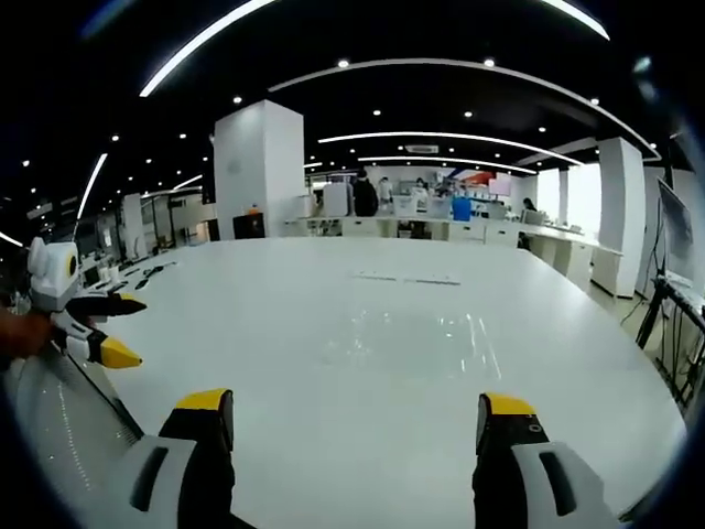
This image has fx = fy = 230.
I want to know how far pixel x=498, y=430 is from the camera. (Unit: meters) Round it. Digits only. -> 0.06
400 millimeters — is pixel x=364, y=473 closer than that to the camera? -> Yes
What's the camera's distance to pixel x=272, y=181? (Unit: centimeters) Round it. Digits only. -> 257
